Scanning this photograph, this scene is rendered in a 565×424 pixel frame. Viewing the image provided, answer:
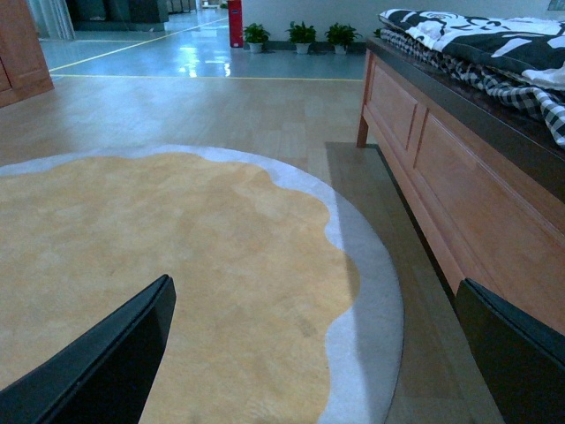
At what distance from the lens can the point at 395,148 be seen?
113.9 cm

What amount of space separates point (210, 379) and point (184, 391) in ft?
0.155

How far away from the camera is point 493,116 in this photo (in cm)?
48.5

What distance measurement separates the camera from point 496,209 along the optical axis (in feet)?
1.643

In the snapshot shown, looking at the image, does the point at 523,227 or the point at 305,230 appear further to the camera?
the point at 305,230

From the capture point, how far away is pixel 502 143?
463mm

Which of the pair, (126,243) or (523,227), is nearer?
(523,227)

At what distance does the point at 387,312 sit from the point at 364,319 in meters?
0.056

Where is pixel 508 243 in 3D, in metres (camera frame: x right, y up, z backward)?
(0.305, -0.035, -0.469)

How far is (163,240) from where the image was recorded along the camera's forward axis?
95.2 cm

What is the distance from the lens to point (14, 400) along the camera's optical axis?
5.7 cm

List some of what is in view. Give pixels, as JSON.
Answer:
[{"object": "round yellow rug", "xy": [177, 265]}]

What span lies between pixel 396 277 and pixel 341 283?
0.141 meters

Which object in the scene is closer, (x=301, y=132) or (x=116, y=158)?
(x=116, y=158)

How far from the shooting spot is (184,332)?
0.703m

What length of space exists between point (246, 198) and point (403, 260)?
0.515 m

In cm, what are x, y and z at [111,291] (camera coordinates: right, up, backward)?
(-38.6, -16.9, -79.2)

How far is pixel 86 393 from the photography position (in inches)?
2.47
